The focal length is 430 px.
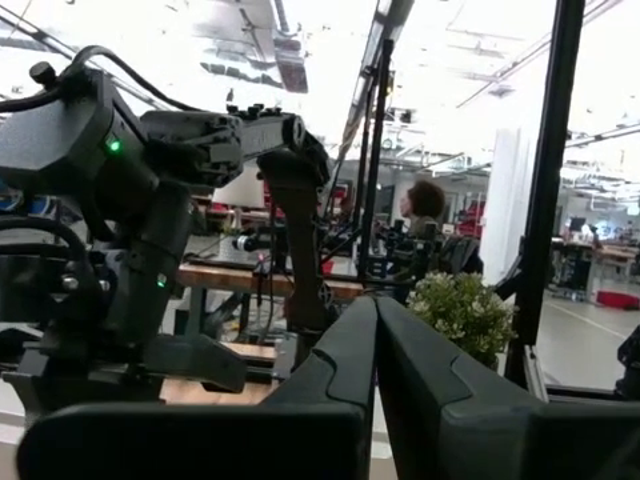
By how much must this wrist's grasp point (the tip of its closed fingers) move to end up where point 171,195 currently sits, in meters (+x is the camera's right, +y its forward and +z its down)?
(-0.112, 0.178, -0.049)

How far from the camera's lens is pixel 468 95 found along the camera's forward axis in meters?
4.450

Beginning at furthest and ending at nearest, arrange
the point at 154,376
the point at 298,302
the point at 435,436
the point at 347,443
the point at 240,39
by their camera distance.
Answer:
1. the point at 240,39
2. the point at 298,302
3. the point at 154,376
4. the point at 435,436
5. the point at 347,443

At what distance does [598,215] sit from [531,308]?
4848mm

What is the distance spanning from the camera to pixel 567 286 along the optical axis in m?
4.770

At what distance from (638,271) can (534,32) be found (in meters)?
2.832

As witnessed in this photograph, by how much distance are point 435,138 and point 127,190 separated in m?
4.751

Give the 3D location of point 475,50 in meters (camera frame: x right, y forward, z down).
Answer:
(1.385, 3.773, -1.692)

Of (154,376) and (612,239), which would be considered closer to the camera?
(154,376)

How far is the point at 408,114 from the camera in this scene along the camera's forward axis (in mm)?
4693

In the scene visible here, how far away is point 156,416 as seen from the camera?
0.112 ft

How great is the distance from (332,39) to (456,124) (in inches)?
63.66

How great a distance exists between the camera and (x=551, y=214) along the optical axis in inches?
27.23

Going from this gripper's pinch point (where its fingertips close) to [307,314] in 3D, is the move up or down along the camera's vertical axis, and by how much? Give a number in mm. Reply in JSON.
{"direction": "down", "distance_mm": 101}

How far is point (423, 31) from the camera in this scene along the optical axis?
363.5 centimetres

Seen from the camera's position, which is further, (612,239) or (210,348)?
(612,239)

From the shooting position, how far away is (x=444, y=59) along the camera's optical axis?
395.7 centimetres

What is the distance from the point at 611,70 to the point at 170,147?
4.338 meters

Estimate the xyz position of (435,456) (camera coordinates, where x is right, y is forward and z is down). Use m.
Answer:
(0.017, 0.061, 0.031)

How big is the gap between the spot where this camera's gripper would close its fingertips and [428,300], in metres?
0.518

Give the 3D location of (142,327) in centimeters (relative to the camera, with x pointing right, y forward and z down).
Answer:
(-10.7, 26.4, 5.3)

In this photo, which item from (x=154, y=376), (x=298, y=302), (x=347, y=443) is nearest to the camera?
(x=347, y=443)

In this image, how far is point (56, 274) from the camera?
0.258 meters

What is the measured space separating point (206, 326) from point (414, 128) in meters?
3.575

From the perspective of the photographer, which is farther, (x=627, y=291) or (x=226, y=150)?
(x=627, y=291)

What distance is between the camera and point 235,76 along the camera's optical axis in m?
4.671

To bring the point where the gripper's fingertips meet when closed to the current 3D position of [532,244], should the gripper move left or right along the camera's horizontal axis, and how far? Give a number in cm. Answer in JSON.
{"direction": "right", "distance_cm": 33.8}
